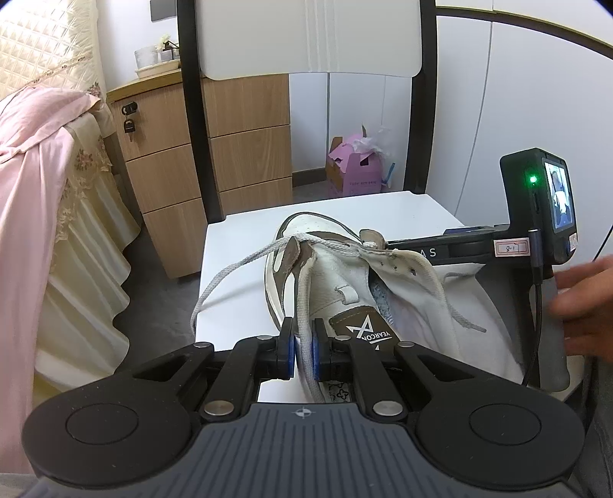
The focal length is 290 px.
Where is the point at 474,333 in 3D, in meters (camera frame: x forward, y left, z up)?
(0.229, -0.161, -0.073)

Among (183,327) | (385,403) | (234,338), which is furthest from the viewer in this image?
(183,327)

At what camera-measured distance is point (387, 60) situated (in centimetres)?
30.7

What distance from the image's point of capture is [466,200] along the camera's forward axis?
0.601 meters

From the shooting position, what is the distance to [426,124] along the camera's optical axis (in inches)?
14.48

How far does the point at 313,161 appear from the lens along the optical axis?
1246 mm

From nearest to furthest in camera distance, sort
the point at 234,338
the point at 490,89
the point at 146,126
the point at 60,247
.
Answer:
the point at 234,338 → the point at 60,247 → the point at 490,89 → the point at 146,126

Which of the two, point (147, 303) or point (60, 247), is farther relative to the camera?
point (147, 303)

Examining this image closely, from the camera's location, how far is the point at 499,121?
0.433 m

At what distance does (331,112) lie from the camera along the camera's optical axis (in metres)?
1.093

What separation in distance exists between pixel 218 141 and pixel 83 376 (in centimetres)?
54.6

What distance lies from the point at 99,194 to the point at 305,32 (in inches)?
24.59

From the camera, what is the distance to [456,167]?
23.49 inches

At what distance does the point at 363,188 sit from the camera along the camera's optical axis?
0.864m

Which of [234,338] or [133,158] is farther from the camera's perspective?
[133,158]

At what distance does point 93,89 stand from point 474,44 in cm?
101.9

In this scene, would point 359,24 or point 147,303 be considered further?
point 147,303

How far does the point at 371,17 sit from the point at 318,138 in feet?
3.066

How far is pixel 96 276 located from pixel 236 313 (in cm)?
42.2

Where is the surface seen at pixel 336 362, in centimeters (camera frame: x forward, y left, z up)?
(9.3, -1.1, -3.6)

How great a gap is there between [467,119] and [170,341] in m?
0.905

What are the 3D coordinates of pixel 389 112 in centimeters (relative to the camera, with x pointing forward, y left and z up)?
(75.9, -25.8, 43.3)

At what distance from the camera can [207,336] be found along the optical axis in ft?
0.782
